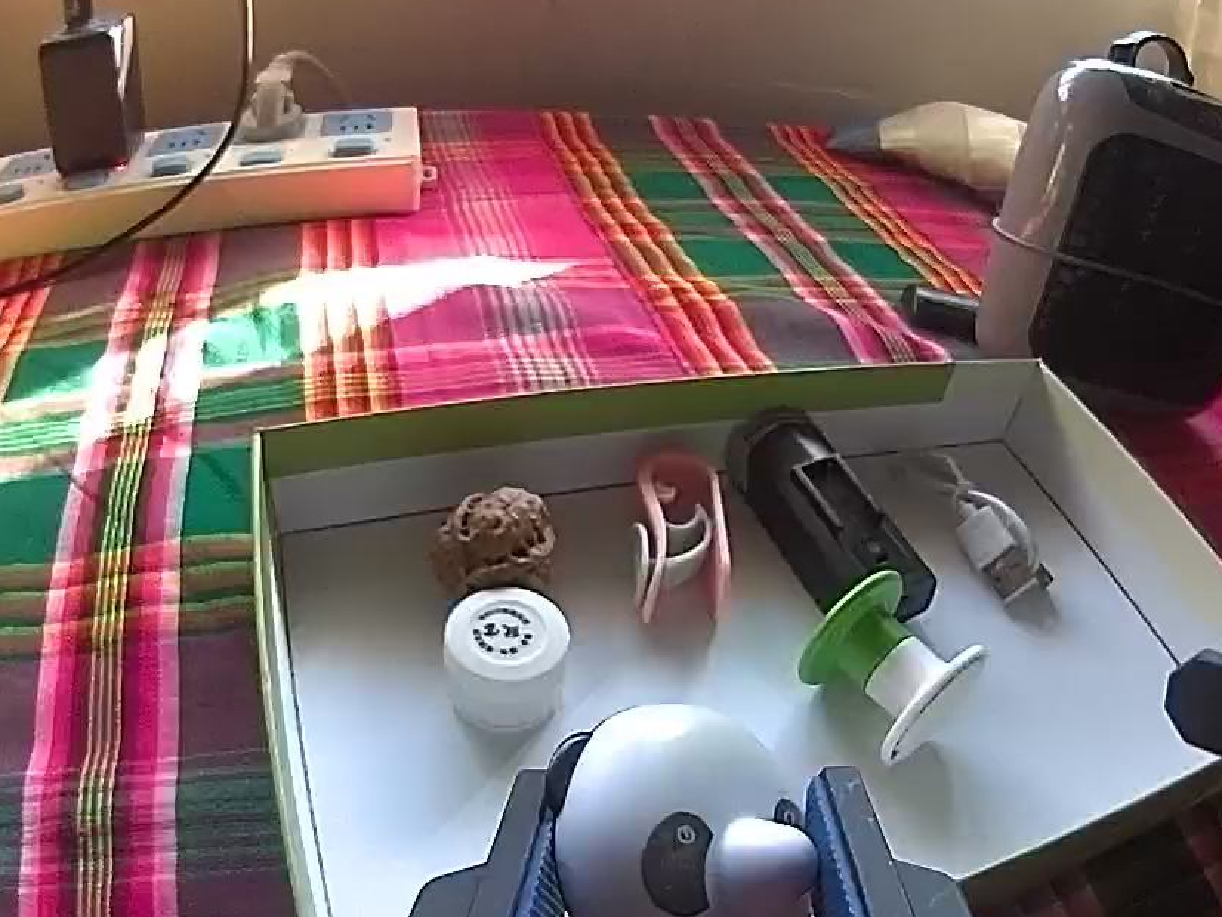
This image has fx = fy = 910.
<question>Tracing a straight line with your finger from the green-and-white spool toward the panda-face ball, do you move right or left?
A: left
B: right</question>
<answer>A: left</answer>
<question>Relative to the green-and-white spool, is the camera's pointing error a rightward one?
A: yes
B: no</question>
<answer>B: no</answer>
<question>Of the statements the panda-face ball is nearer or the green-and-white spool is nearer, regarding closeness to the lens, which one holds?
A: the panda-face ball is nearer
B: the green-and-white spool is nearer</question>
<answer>A: the panda-face ball is nearer</answer>
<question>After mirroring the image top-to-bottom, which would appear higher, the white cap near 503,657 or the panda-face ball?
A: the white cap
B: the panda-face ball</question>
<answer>B: the panda-face ball</answer>
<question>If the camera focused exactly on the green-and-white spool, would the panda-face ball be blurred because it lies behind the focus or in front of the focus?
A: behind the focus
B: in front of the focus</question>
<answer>B: in front of the focus</answer>
